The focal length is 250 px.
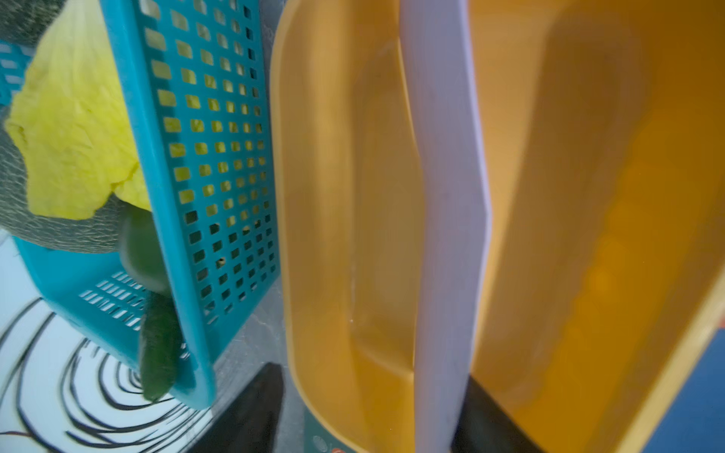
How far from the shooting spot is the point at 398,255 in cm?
17.6

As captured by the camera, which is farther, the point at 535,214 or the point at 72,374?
the point at 72,374

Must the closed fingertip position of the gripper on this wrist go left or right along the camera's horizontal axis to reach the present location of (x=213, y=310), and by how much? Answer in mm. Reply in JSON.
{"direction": "left", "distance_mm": 82}

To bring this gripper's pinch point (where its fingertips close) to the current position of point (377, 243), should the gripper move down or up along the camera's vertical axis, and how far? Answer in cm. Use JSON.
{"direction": "up", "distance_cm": 4.0}

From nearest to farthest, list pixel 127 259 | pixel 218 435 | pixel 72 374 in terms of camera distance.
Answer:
1. pixel 218 435
2. pixel 127 259
3. pixel 72 374

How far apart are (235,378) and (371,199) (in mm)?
307

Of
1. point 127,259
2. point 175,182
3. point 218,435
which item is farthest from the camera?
point 127,259

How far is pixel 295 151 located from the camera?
0.123 meters

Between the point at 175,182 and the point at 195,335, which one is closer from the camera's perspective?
the point at 175,182

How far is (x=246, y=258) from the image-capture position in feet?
0.536

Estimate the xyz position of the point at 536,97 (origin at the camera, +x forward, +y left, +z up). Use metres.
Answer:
(0.124, -0.086, 0.060)

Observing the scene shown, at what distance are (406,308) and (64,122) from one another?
21.0cm

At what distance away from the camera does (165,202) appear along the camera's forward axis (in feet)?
0.335

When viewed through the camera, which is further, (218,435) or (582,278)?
(582,278)

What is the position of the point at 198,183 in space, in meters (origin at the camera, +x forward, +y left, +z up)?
(0.118, 0.075, 0.019)

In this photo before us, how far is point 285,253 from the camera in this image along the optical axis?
0.130 m

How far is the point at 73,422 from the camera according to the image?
276 millimetres

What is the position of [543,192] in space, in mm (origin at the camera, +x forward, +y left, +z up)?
(135, -98, 17)

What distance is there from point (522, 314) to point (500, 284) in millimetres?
22

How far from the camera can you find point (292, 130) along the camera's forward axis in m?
0.118

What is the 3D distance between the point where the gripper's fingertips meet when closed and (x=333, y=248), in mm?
87

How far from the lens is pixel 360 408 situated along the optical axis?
0.180 m

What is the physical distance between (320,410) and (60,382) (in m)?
0.306

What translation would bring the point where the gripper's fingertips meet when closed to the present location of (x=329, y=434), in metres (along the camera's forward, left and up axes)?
(0.180, 0.033, -0.160)

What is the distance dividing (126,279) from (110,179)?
176 millimetres

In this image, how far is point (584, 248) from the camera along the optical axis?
0.442 feet

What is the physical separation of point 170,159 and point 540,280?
0.640 ft
